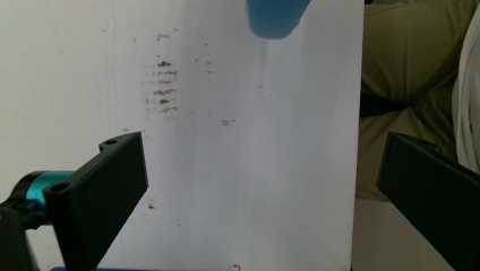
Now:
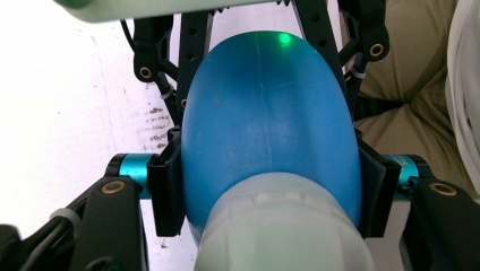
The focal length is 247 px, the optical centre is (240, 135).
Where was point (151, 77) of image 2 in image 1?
moved
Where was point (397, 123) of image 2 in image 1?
[399, 124]
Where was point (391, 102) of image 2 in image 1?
[395, 103]
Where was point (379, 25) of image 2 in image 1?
moved
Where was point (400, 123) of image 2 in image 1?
[401, 124]
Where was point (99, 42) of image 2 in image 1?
out of view
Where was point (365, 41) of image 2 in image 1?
moved
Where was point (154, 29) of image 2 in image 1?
out of view
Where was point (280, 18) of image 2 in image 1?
out of view
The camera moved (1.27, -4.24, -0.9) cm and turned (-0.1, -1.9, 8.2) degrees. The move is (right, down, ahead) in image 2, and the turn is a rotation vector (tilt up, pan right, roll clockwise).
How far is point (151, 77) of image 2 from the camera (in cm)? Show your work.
Same point in image 1: it moved, so can't triangulate
Depth: about 11.4 cm
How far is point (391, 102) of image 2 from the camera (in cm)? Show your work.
Same point in image 1: (395, 103)
Lens distortion: small
Corrected for the turn = (395, 103) rotated by (0.1, 1.9, -8.2) degrees = (400, 79)
Parallax in y = 79 - 102 = -23 px
Pixels from centre = 79 - 135 = -56 px
Depth = (focal length * move down - pixels from centre * move ahead) / parallax = (247 * (-4.24) - (-56) * (-0.9)) / (-23) = (-1047.28 - 50.4) / (-23) = -1097.68 / (-23) = 47.7 cm
